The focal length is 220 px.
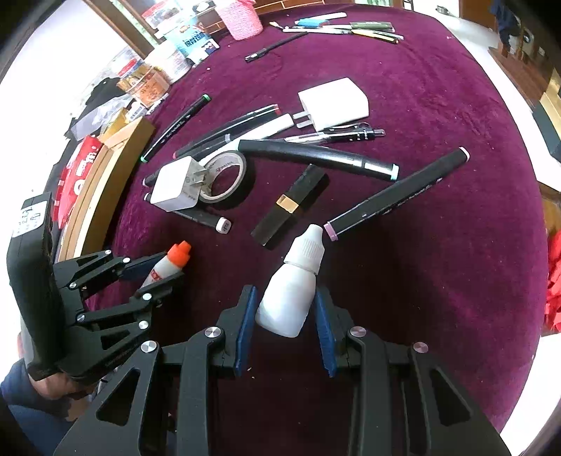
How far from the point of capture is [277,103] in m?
0.224

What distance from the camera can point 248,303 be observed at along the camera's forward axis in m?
0.100

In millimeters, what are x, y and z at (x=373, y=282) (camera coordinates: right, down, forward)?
(63, 31, 136)

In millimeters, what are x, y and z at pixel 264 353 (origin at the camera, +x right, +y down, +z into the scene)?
(-13, 87, 145)

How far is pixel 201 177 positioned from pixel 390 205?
16.7 cm

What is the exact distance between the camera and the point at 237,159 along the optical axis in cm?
19.6

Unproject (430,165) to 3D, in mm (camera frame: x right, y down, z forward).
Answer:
(116, -56, 132)

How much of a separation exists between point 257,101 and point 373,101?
14.4 centimetres

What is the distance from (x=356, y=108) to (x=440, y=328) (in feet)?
0.634

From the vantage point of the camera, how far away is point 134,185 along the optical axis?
0.920ft

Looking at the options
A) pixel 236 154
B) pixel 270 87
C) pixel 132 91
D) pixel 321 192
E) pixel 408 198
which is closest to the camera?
pixel 408 198

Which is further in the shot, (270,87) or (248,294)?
(270,87)

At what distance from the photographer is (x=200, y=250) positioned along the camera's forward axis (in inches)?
7.63

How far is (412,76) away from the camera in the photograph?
175 mm

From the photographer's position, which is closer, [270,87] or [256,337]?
[256,337]

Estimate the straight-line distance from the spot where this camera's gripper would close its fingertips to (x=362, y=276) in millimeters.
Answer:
56

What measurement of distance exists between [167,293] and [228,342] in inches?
4.53

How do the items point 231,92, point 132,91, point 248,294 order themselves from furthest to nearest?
point 132,91 → point 231,92 → point 248,294

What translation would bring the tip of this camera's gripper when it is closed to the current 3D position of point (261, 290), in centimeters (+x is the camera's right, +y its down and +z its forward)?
(-1.7, 0.5, 3.3)

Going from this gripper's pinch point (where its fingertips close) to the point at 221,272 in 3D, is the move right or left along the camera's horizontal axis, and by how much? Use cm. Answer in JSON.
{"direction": "left", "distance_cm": 5.4}

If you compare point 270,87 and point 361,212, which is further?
point 270,87

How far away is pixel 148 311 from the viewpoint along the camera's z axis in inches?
5.30

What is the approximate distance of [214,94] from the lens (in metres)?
0.283

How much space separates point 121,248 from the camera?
0.806 ft

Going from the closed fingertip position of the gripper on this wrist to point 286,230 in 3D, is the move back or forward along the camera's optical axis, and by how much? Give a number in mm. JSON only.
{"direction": "forward", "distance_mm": 34}

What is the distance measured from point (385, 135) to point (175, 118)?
33.3 cm

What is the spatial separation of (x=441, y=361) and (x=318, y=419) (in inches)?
4.44
